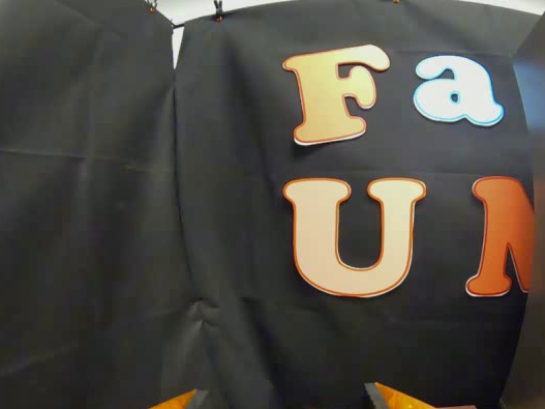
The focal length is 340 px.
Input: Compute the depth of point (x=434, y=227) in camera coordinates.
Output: Close to 66.8 centimeters.
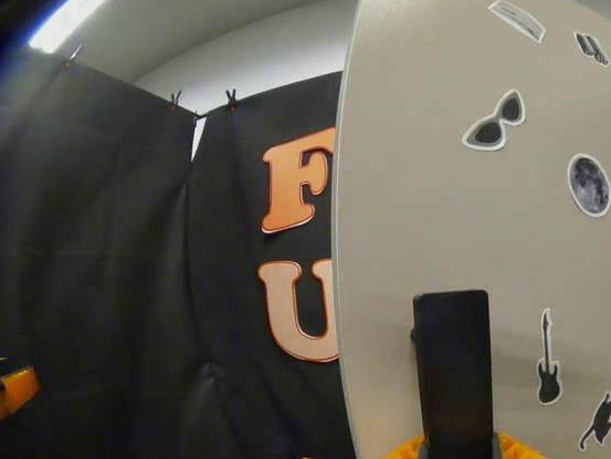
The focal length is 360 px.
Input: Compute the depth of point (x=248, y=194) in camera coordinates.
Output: Close to 110.5 centimeters.
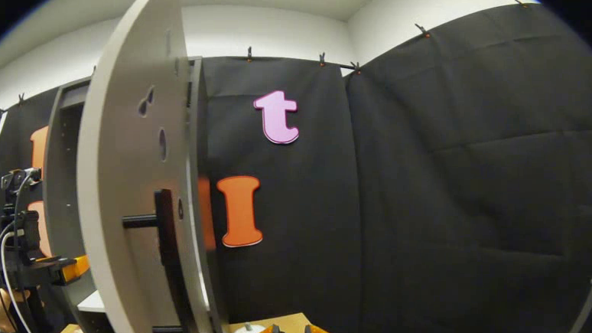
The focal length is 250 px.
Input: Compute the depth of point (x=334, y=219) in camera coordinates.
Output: Close to 107.6 centimeters.
